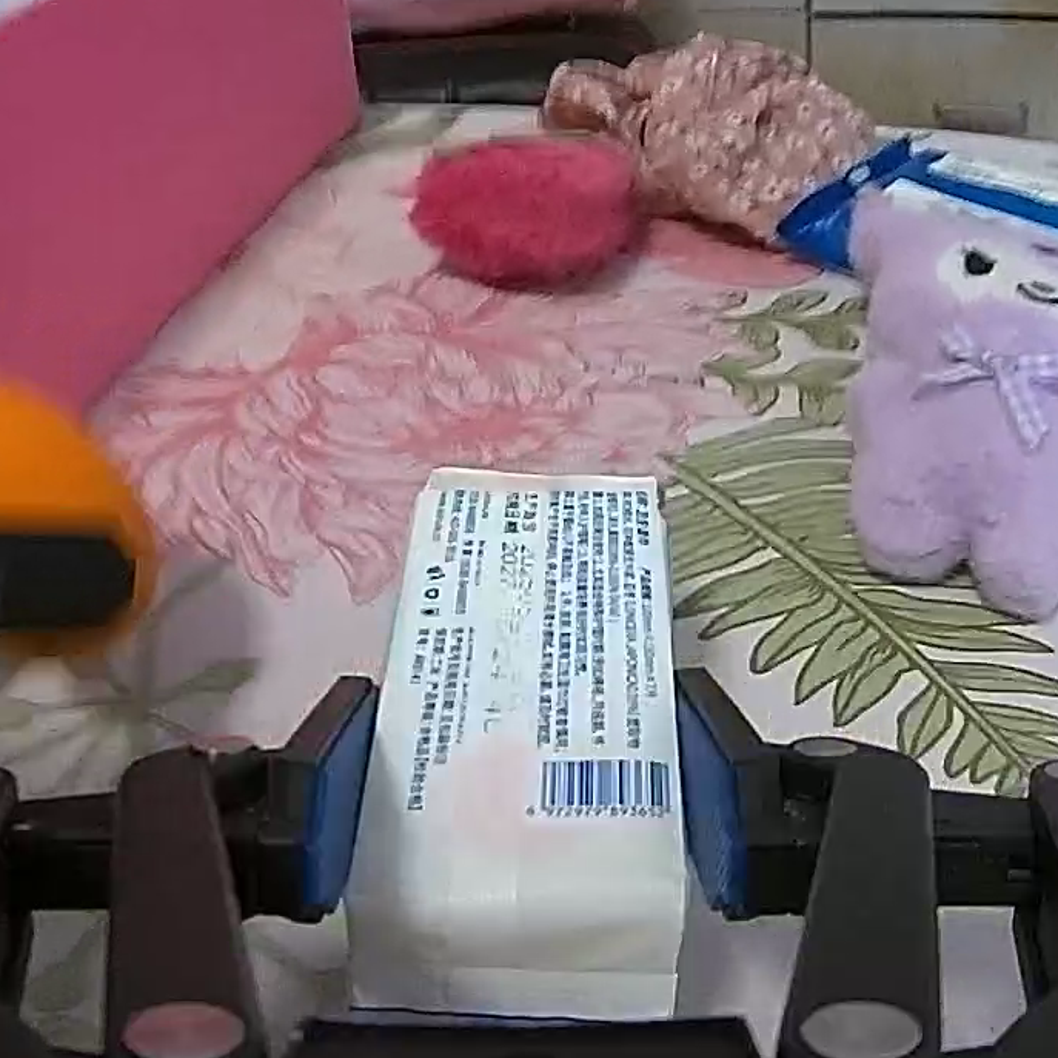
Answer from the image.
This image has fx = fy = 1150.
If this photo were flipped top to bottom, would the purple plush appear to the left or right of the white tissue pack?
Right.

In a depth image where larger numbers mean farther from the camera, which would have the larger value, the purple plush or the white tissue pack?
The purple plush.

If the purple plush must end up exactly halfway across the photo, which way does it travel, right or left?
Left.

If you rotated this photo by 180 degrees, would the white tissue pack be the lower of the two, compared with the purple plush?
No.

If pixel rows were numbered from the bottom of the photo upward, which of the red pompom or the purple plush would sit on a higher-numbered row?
The red pompom.

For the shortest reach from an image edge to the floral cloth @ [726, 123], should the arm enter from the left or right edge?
Right.

